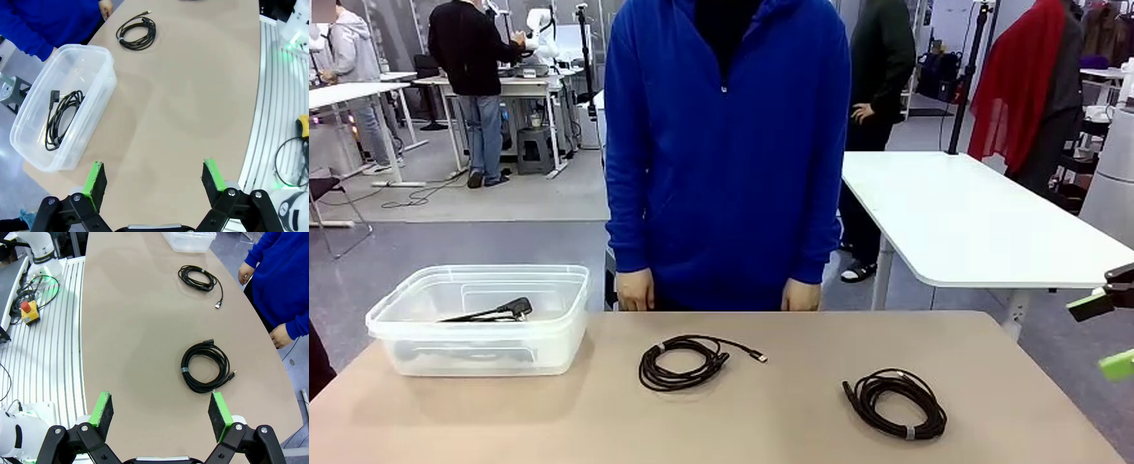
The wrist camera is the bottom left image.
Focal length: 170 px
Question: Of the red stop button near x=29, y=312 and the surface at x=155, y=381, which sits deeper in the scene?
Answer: The red stop button near x=29, y=312 is deeper.

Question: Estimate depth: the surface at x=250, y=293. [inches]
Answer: Approximately 30.1 inches.

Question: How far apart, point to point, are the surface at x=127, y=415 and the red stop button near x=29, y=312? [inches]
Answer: Looks like 23.6 inches.

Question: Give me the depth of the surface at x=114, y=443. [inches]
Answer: About 13.3 inches.

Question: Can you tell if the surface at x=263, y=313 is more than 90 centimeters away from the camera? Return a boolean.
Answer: false

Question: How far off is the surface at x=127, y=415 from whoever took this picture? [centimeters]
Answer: Roughly 36.8 centimeters from the viewpoint.

